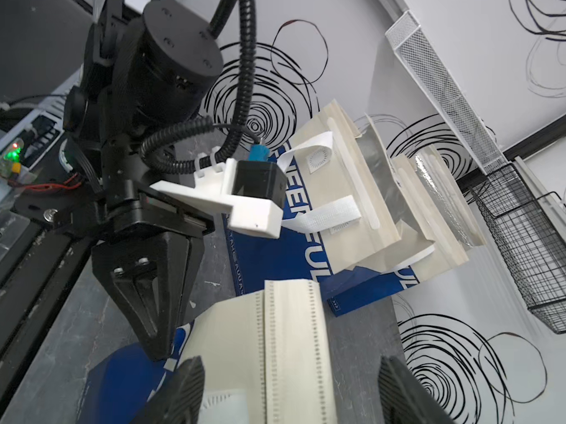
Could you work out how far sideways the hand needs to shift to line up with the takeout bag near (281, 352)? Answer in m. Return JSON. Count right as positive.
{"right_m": -0.006}
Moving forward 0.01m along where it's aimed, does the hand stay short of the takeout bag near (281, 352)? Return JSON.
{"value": true}
